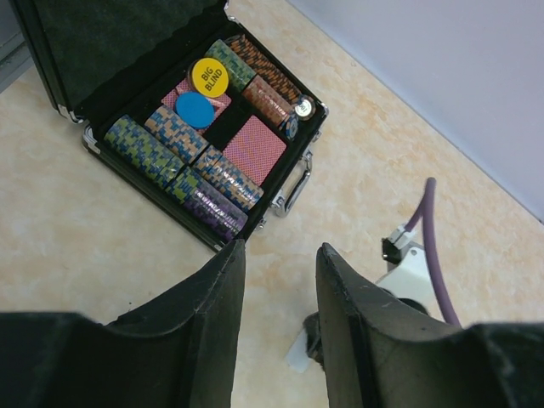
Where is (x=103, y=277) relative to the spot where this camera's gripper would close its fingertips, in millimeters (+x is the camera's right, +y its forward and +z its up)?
(-172, 221, -55)

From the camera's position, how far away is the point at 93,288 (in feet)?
1.189

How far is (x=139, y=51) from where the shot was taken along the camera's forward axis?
41.7 centimetres

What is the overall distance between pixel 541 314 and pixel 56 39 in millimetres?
966

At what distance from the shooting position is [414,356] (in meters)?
0.046

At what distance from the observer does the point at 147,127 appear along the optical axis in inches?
16.18

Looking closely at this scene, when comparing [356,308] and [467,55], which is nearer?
[356,308]

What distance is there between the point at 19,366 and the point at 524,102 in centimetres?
88.3

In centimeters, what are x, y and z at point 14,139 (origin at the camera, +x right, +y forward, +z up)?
(-25.9, 37.0, 6.5)

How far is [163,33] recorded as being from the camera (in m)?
0.442

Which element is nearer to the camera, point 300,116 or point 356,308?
point 356,308

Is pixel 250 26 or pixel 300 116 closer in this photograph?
pixel 300 116

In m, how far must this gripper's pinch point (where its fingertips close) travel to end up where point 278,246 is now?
0.342

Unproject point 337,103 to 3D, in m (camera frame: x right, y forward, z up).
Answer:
(0.118, 0.654, 0.180)

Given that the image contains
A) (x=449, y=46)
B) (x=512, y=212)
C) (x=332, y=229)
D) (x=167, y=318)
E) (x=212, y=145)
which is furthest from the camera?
(x=512, y=212)

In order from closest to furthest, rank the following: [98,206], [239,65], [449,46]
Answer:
[98,206]
[239,65]
[449,46]

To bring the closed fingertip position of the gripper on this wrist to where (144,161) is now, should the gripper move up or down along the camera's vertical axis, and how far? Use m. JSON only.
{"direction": "up", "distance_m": 0.065}

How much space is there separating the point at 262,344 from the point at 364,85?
0.525m

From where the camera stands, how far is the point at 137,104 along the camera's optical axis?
40.9 centimetres

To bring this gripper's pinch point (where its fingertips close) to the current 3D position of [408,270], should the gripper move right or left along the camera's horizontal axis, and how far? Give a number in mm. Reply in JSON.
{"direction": "right", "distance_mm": 124}

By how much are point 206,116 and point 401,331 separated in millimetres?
437

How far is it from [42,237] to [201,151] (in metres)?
0.182

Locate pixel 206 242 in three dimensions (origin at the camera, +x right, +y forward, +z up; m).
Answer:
(-0.075, 0.422, -0.044)

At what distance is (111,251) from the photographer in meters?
0.382

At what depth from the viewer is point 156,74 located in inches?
17.26

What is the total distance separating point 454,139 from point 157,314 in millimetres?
882

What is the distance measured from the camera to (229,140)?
481 mm
